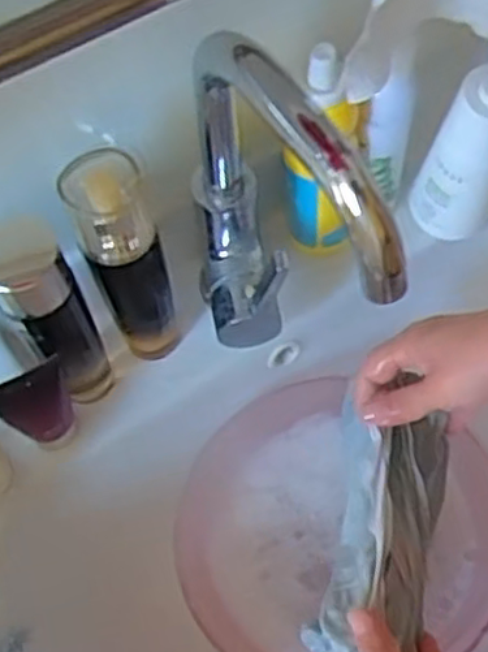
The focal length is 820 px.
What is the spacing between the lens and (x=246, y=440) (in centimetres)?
63.1

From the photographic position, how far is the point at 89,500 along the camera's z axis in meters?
0.58

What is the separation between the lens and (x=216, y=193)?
532 millimetres

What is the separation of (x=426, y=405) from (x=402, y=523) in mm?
81

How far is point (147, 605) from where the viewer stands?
2.097ft

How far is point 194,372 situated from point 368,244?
22.0 cm

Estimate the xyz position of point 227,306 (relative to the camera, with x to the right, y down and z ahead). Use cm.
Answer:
(-1.0, -1.1, 54.6)

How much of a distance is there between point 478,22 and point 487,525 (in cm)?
34.5

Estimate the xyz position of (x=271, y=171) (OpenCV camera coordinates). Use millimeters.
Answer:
(22, -111, 636)

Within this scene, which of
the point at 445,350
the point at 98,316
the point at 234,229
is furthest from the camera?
the point at 98,316

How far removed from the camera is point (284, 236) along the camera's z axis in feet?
2.11

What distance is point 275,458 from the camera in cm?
63.7

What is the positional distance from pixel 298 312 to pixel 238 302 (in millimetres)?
89

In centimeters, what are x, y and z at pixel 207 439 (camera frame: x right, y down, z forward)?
(-2.7, 8.5, 61.4)

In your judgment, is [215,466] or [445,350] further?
[215,466]

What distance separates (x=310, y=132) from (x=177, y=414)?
261mm

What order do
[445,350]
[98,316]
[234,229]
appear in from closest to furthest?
[445,350], [234,229], [98,316]

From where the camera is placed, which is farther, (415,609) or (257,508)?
(257,508)

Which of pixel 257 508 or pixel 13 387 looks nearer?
pixel 13 387

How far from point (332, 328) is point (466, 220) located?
0.13 m

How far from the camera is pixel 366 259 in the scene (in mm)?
416

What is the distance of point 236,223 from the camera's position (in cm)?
54.2

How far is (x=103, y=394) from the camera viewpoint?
58.1 cm
